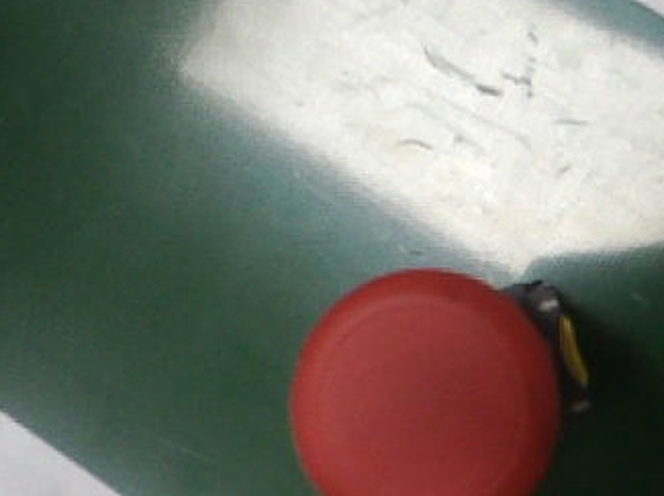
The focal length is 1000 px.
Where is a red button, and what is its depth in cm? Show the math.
Position in the image: (428, 401)
Opposite edges: (293, 408), (558, 408)
Size in the image = 558 − 293 = 265 px
True size ≈ 3.6 cm
Depth = focal length × true size / size in the image = 1000 × 3.6 / 265 = 13.6 cm
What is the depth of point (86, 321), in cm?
22.6
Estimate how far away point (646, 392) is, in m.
0.207
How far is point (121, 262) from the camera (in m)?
0.225
